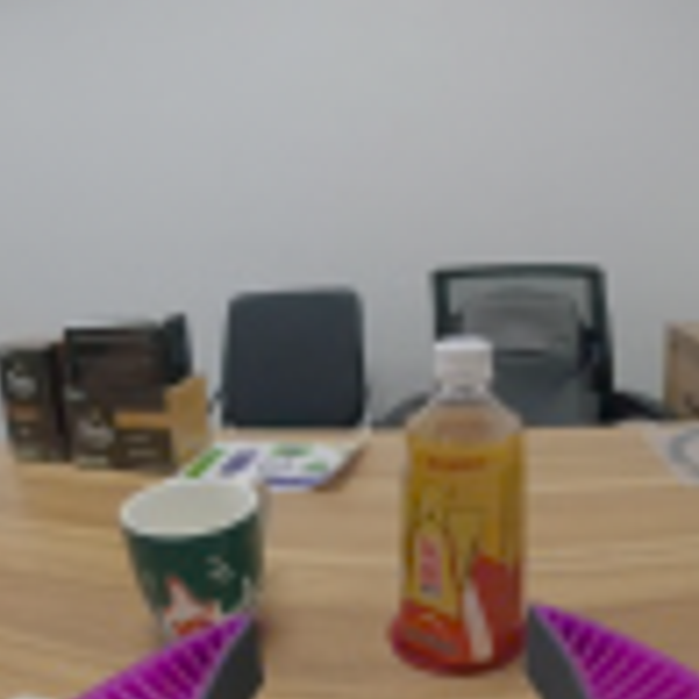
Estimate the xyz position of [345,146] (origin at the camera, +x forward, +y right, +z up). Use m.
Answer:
(1.878, -0.018, 0.635)

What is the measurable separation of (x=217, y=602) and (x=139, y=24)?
6.941 feet

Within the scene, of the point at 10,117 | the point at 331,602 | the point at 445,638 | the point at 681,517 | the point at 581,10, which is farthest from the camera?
the point at 10,117

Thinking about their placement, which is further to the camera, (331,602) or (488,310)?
(488,310)

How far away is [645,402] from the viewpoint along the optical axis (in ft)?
4.01

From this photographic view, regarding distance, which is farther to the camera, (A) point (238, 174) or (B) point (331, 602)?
(A) point (238, 174)

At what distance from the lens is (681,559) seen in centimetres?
41.5

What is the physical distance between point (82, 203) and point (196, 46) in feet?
2.19

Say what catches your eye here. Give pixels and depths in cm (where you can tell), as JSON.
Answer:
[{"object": "green patterned cup", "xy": [196, 531]}, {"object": "drink bottle", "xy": [460, 517], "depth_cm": 31.3}]

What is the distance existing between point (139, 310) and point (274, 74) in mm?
902

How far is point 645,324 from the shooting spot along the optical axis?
1.85 m

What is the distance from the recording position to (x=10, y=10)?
75.63 inches

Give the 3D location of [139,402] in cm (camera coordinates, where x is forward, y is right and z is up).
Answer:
(66.7, -23.6, -5.8)

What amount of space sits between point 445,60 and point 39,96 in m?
1.46

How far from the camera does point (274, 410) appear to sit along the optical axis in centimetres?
168.3

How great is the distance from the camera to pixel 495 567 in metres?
0.32

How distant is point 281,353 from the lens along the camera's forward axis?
1708 mm

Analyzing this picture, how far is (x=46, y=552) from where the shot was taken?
490 millimetres
